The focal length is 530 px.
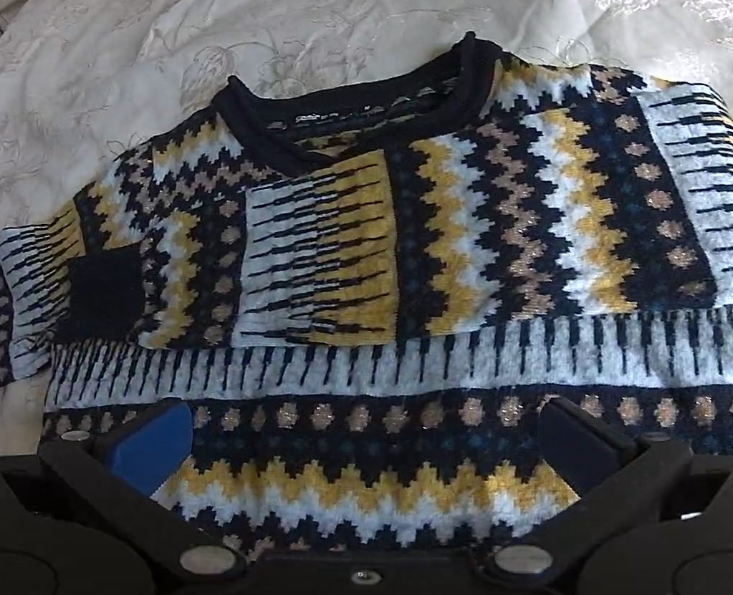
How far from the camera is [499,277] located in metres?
0.23

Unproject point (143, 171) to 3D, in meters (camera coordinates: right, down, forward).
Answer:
(-0.157, -0.088, 0.346)

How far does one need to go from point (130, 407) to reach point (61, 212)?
191mm

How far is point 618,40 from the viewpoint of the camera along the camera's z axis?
0.28 metres

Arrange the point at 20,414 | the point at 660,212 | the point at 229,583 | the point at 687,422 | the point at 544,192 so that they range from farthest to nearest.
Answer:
the point at 20,414
the point at 544,192
the point at 660,212
the point at 687,422
the point at 229,583

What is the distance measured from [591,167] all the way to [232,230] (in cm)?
19.8

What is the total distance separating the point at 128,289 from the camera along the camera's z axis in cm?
30.7

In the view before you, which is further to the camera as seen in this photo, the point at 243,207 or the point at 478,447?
the point at 243,207

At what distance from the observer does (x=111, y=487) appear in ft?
0.23

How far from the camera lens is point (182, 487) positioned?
0.23 metres

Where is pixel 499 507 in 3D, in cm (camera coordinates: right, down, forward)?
(5.0, 8.0, 18.9)

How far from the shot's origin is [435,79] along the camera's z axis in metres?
0.31

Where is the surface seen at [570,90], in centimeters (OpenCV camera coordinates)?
(11.5, -11.5, 26.8)

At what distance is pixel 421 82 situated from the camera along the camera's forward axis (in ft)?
1.04

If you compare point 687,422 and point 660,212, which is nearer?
point 687,422

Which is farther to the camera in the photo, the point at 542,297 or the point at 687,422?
the point at 542,297

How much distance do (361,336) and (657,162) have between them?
16.8 centimetres

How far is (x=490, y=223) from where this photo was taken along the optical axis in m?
0.25

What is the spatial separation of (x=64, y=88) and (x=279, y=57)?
0.30 m

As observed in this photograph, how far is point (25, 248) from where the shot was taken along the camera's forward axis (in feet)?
1.13

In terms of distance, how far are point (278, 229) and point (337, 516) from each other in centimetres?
15.6

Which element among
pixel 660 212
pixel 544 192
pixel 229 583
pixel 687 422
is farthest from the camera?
pixel 544 192

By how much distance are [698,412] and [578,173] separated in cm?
12.9
